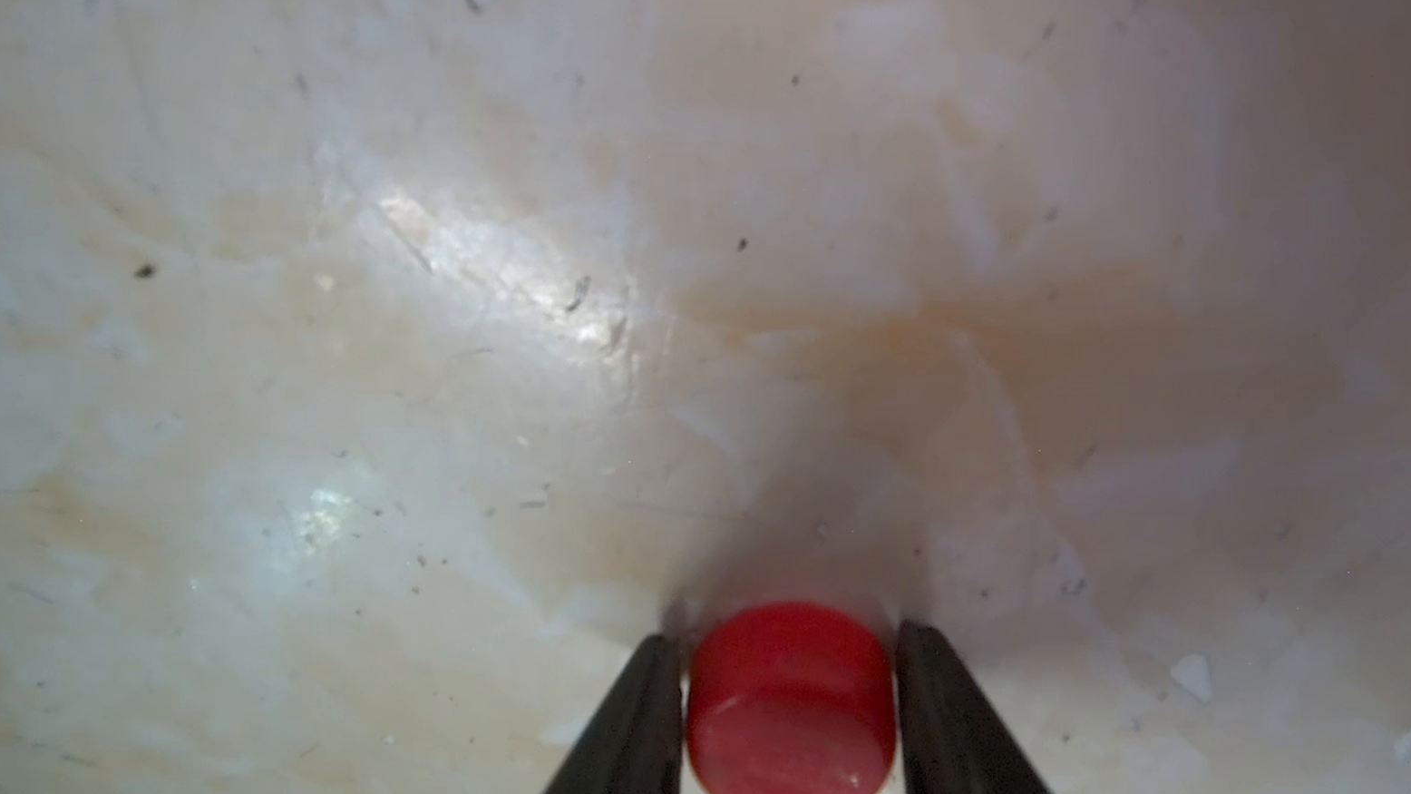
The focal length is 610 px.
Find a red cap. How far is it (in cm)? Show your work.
Position in the image: (788, 672)
Edge pixels: (687, 714), (894, 714)
Apparent size = 894 - 687 = 207 px
Actual size ≈ 2.9 cm
Depth = focal length * actual size / apparent size = 610 * 2.9 / 207 = 8.5 cm
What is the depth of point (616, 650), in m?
0.097
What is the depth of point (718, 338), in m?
0.077
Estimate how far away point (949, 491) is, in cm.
8.5
